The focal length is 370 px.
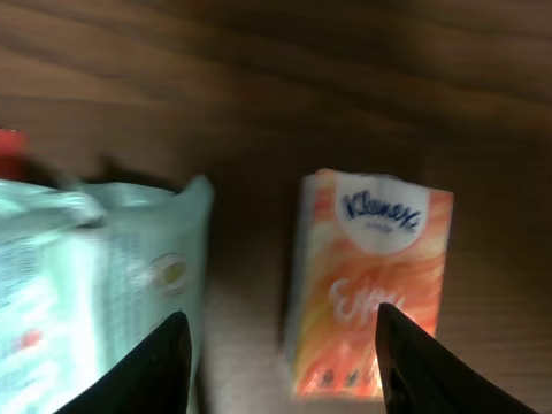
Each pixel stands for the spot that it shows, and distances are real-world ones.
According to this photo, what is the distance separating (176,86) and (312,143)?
2.26 inches

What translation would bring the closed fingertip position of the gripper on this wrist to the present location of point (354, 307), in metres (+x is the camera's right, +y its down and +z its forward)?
(0.027, -0.001, 0.029)

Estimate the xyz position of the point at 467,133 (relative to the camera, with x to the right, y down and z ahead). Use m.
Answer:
(0.084, -0.032, 0.162)

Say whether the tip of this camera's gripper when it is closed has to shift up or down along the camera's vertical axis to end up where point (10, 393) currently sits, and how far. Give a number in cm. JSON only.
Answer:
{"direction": "down", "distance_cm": 2.0}

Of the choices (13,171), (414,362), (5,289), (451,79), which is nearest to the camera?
(414,362)

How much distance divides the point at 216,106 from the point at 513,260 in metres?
0.14

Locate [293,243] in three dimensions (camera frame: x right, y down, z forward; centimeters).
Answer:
(0.7, 1.4, 14.8)

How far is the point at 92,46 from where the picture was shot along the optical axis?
0.455ft

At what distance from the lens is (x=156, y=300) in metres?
0.11

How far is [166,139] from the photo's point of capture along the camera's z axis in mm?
142

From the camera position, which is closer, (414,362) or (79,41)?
(414,362)

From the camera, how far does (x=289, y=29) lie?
0.494ft

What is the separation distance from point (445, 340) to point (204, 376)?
10.1 centimetres

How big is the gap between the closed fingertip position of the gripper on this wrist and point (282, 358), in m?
0.06

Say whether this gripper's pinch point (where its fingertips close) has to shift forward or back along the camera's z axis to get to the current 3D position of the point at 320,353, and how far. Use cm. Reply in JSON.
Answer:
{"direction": "forward", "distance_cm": 2.8}

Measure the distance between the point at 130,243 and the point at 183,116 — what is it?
0.06 m

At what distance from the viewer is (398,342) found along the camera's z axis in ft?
0.26

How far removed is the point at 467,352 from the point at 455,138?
0.09 metres

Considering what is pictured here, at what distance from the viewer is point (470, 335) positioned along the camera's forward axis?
160 millimetres

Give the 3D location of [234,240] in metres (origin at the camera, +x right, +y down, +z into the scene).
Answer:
(-0.016, 0.013, 0.145)

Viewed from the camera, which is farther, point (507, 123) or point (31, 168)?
point (507, 123)

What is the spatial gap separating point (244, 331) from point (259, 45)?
0.371 ft

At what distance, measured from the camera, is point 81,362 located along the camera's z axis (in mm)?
109

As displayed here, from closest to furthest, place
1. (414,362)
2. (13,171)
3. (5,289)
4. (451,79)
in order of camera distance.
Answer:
(414,362)
(5,289)
(13,171)
(451,79)

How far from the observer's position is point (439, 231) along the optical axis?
0.13m

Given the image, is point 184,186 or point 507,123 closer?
point 184,186

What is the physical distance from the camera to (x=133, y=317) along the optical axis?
11.2cm
